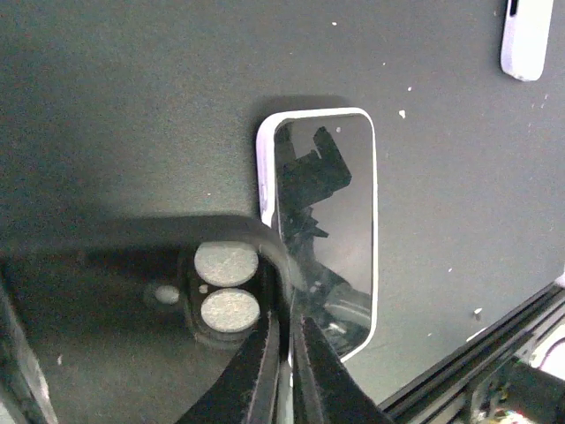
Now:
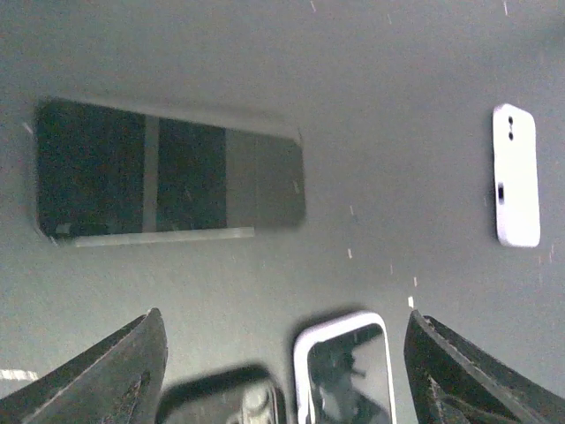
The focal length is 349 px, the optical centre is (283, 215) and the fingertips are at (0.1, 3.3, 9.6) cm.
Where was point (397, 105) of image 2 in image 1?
out of view
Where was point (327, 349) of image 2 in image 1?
[302, 130]
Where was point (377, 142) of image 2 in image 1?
out of view
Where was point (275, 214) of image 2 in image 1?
out of view
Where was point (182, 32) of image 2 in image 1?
out of view
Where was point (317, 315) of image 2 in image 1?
[289, 97]
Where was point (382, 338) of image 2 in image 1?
[370, 135]
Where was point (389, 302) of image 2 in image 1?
[378, 108]
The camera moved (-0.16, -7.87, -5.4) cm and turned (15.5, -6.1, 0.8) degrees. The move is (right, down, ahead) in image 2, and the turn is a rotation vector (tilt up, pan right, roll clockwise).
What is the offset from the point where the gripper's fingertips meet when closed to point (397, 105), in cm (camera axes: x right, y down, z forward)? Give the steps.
Match in image 1: out of view, so can't triangulate
Depth by eye ≈ 29.7 cm
Right of the camera = (x - centre x) * depth / focal length = (397 - 283) * 29.7 / 349 = 9.7 cm
Down from the camera = (y - centre y) * depth / focal length = (105 - 215) * 29.7 / 349 = -9.4 cm
Offset = (right, down, depth) - fingertips = (9.7, -9.4, 29.7) - (0.1, 3.3, 9.6) = (9.6, -12.7, 20.1) cm
If I closed now, would that point be between the fingertips? no
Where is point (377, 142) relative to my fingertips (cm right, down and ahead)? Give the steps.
Match in image 1: out of view, so can't triangulate
Depth by eye ≈ 28.0 cm
Right of the camera = (x - centre x) * depth / focal length = (377 - 283) * 28.0 / 349 = 7.5 cm
Down from the camera = (y - centre y) * depth / focal length = (142 - 215) * 28.0 / 349 = -5.9 cm
Offset = (right, down, depth) - fingertips = (7.5, -5.9, 28.0) - (0.1, 3.3, 9.6) = (7.4, -9.2, 18.4) cm
If I closed now, would that point be between the fingertips? no
